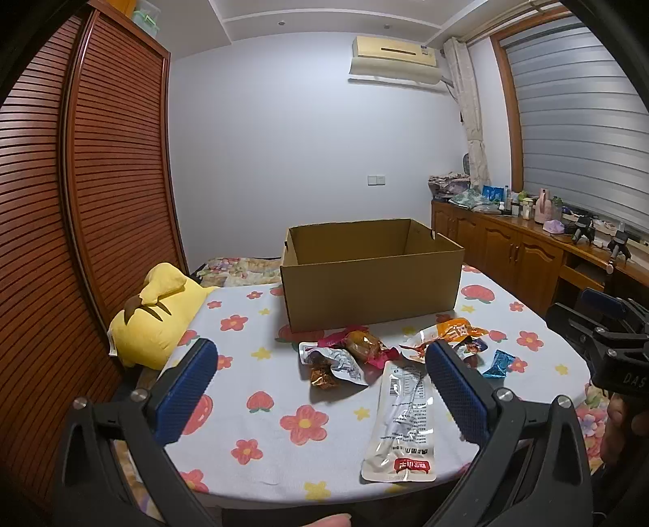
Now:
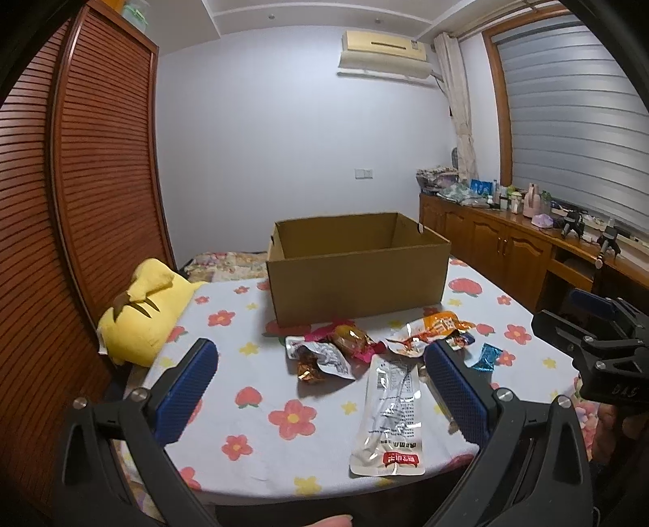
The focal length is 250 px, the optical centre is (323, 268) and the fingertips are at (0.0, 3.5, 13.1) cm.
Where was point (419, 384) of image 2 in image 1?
[431, 391]
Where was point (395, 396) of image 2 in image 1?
[408, 402]
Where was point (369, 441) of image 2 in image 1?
[381, 447]
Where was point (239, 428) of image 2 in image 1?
[249, 432]
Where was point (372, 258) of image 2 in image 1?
[387, 265]
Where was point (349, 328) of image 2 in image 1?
[363, 335]
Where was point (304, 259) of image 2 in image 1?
[318, 265]
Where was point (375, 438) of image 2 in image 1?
[387, 444]
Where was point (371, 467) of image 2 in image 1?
[383, 473]
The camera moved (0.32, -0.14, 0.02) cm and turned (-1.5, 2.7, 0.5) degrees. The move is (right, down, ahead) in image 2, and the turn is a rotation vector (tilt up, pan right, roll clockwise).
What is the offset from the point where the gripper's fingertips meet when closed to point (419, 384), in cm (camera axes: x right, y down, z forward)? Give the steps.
In image 1: (431, 391)
Lens distortion: too large to triangulate
Estimated depth ~ 26.4 cm
Right of the camera ~ 11.7 cm
Down from the camera ~ 14.1 cm
From the fingertips = (right, down, depth) - fingertips = (11.7, 14.1, 26.4) - (0.0, 3.5, 13.1) = (11.7, 10.6, 13.3) cm
Is that point where the fingertips would close? no
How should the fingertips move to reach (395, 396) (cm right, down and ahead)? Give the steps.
In image 1: (408, 402)
Lens distortion: too large to triangulate
Estimated depth ~ 24.7 cm
Right of the camera ~ 8.2 cm
Down from the camera ~ 14.5 cm
From the fingertips = (right, down, depth) - fingertips = (8.2, 14.5, 24.7) - (0.0, 3.5, 13.1) = (8.2, 11.0, 11.6) cm
Is that point where the fingertips would close? no
